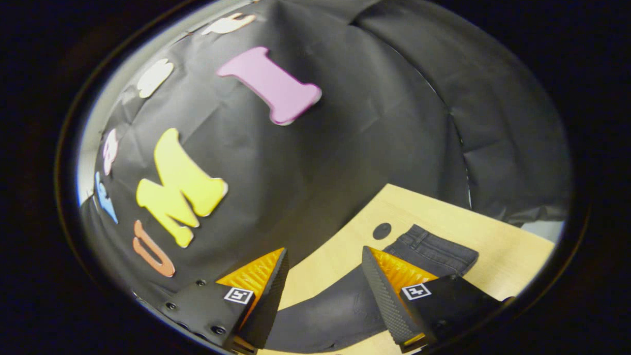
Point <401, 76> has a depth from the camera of 40.6 cm.
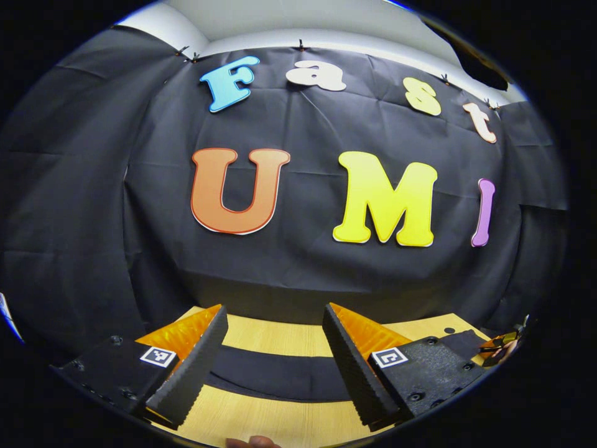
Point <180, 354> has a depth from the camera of 6.1 cm.
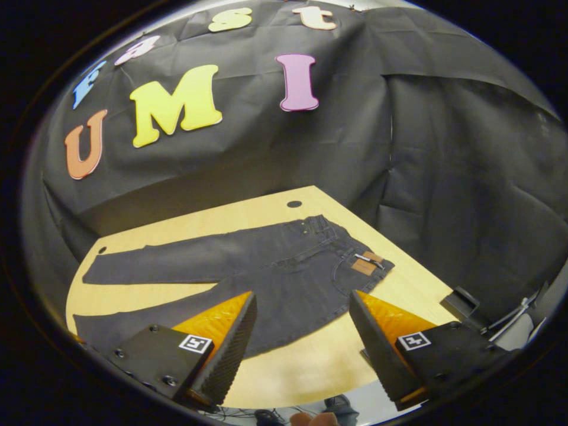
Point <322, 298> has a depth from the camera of 27.3 cm.
